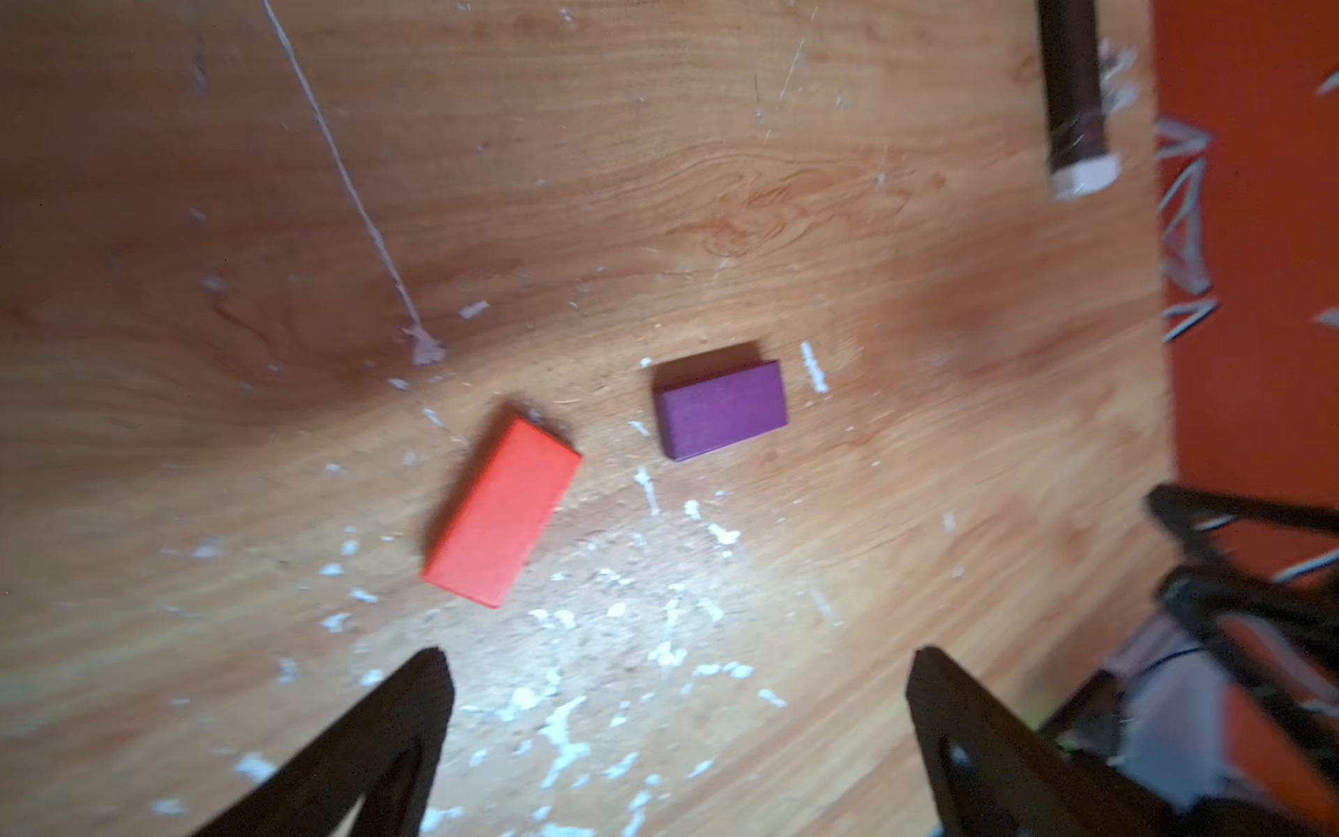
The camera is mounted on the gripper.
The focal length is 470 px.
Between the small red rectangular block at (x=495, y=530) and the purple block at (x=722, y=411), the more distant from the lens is the purple block.
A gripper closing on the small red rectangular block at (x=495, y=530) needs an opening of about 3 cm.
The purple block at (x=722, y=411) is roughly 3 cm across.
